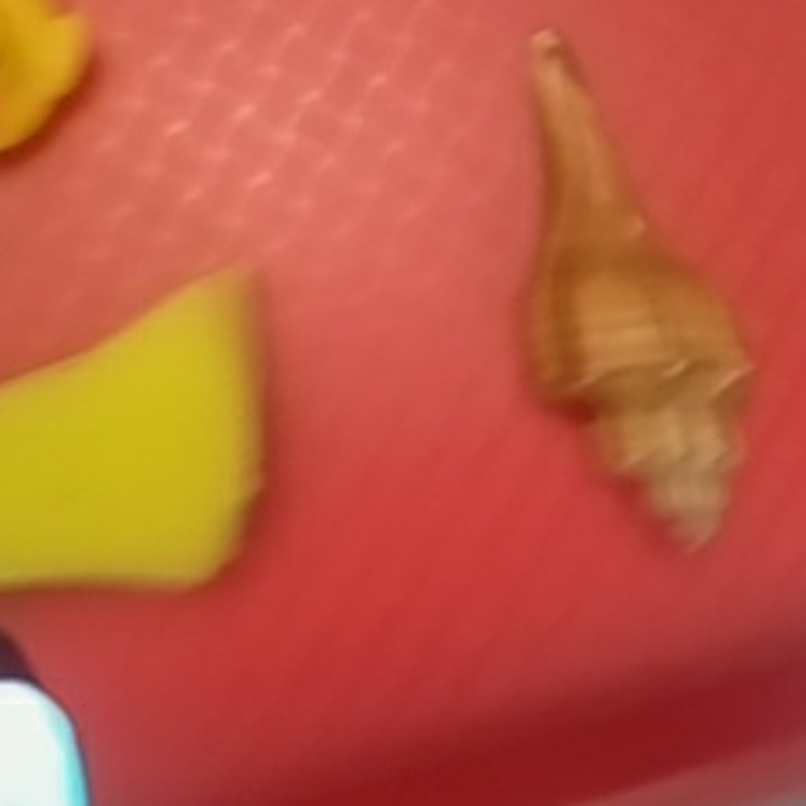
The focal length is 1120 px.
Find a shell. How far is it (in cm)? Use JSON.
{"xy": [634, 347], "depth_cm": 19.1}
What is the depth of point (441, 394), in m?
0.205
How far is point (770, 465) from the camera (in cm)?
21.1
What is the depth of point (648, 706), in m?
0.203
